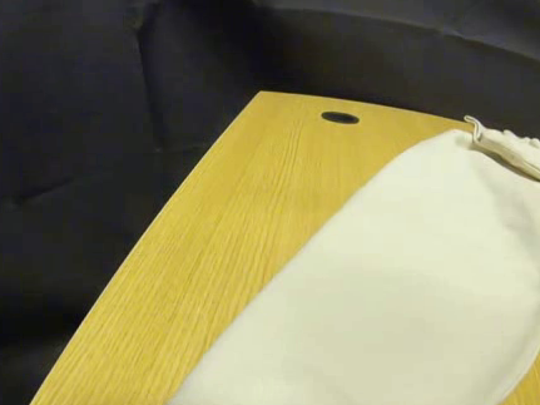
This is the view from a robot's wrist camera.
Taking pixel (348, 225) as the reference, pixel (430, 88) is farther away by 41 centimeters.
Taking pixel (197, 237) as the reference, pixel (412, 70) is farther away by 39 centimeters.
Taking pixel (424, 357) as the reference, pixel (174, 222) is farther away by 11 centimeters.
Taking depth into account, pixel (430, 88) and pixel (174, 222) are 58 centimeters apart.
